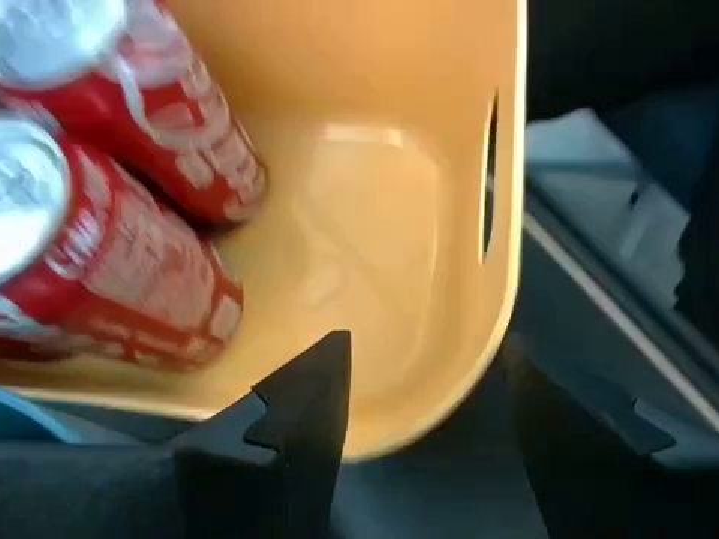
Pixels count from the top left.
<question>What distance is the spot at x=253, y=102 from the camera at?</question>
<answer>264 mm</answer>
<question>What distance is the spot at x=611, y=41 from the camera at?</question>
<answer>497 mm</answer>
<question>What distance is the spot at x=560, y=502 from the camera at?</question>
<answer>77 mm</answer>
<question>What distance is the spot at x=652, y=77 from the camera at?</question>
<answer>527 mm</answer>
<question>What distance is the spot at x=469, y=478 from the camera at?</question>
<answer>200 mm</answer>
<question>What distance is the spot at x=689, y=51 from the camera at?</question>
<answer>494 mm</answer>
